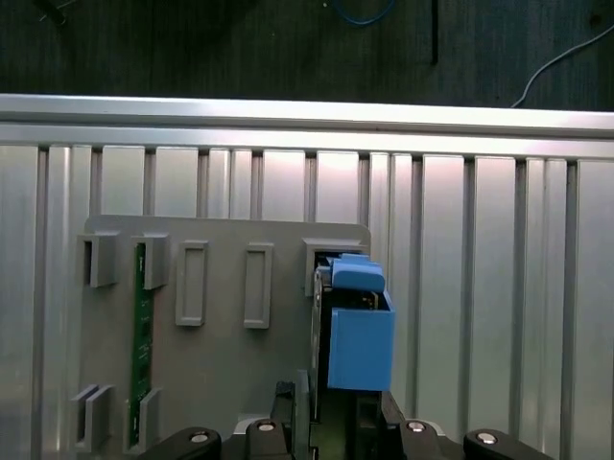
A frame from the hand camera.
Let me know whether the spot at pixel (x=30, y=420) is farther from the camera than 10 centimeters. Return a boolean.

true

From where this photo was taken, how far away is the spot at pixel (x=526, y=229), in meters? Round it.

0.29 meters

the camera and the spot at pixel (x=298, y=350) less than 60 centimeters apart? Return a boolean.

true

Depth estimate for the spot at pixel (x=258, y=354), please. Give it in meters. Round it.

0.27 meters

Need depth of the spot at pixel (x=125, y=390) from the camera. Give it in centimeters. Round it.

27 centimeters

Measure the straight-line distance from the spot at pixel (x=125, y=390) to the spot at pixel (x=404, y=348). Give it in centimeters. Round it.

21 centimeters

